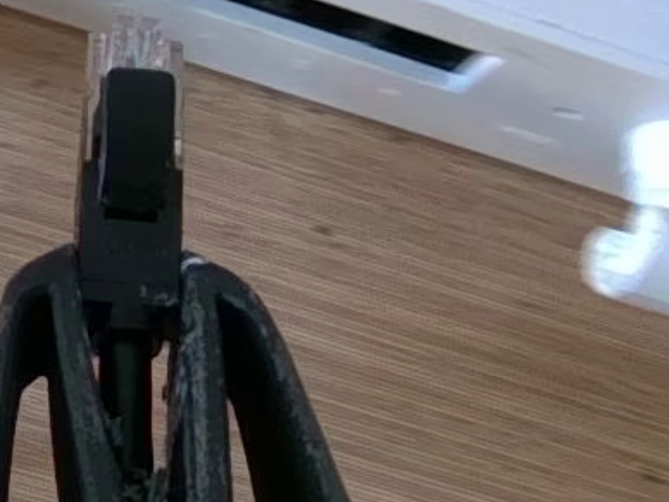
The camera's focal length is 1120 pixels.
Question: Quick one: depth of pixel column 643, row 492?
Options: 15.1 inches | 32.2 inches | 7.1 inches
Answer: 7.1 inches

Question: What is the distance between the camera and pixel column 502, row 114?
Options: 3.2 inches | 6.5 inches | 13.3 inches
Answer: 6.5 inches

Question: What is the true 3D distance from pixel column 502, row 114 to pixel column 588, row 366?
Options: 1.6 inches | 3.4 inches | 0.4 inches | 0.8 inches
Answer: 1.6 inches

Question: depth from camera for pixel column 226, row 102
Options: 6.7 inches | 3.2 inches
Answer: 6.7 inches

Question: How far away does pixel column 271, row 114 sit from the point where this was shot?
Options: 4.5 inches | 6.8 inches
Answer: 6.8 inches

Question: How far off is pixel column 56, row 42 from whoever took this picture?
Options: 3.1 inches | 6.4 inches
Answer: 6.4 inches

Question: Quick one: depth of pixel column 338, row 140?
Options: 6.9 inches | 32.7 inches | 15.0 inches | 71.3 inches
Answer: 6.9 inches

